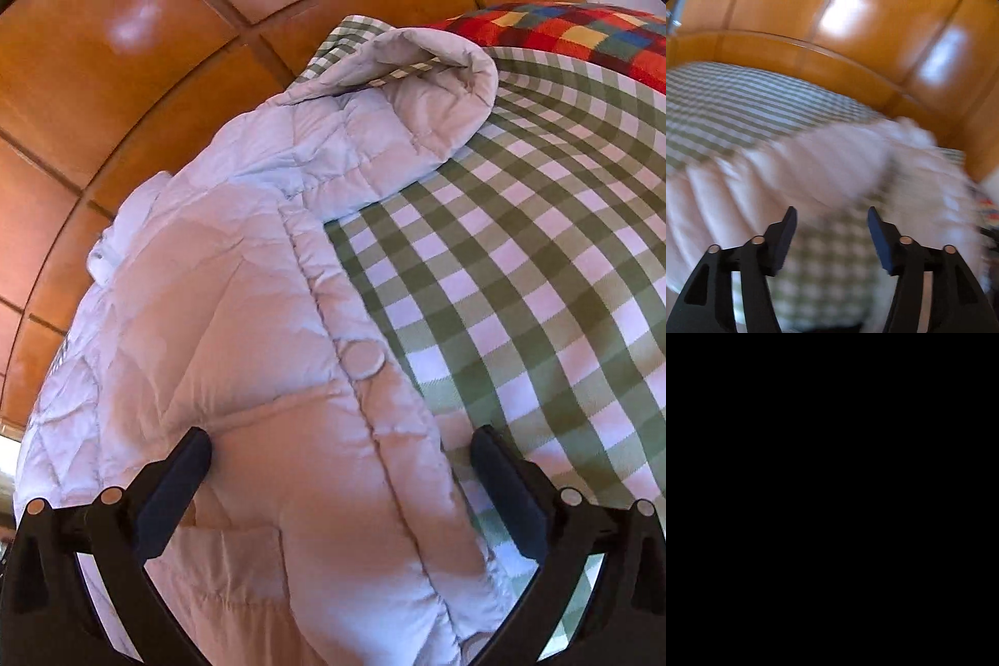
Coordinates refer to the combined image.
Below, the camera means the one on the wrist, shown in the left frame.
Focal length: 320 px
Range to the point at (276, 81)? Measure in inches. Somewhere near 14.9 in.
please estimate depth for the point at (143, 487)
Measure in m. The camera is 0.071 m from the point at (143, 487).
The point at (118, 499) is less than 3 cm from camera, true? no
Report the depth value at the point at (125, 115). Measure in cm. Maybe 33.6 cm.
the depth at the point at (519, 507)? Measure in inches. About 2.5 in from the camera.
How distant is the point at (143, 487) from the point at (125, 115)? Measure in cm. 56.3 cm
